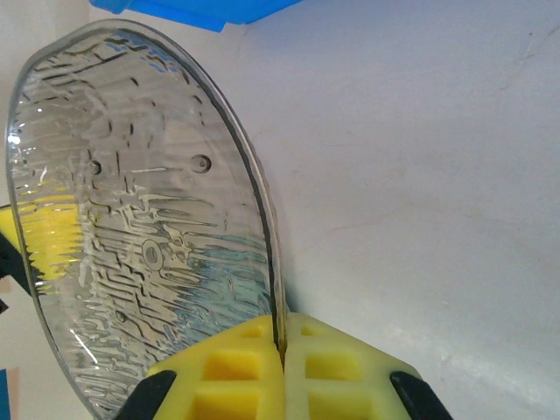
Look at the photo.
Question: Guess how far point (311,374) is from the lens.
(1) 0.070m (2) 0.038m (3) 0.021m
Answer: (1)

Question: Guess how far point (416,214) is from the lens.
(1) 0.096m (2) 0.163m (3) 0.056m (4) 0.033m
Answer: (2)

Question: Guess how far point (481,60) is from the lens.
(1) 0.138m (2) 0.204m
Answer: (1)

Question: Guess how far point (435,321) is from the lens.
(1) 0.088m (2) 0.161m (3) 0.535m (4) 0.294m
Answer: (2)

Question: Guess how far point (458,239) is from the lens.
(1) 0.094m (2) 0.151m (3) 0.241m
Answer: (2)

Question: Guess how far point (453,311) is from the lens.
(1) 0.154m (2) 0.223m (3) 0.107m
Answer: (1)

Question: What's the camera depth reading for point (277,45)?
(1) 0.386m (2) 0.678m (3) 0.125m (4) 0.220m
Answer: (4)

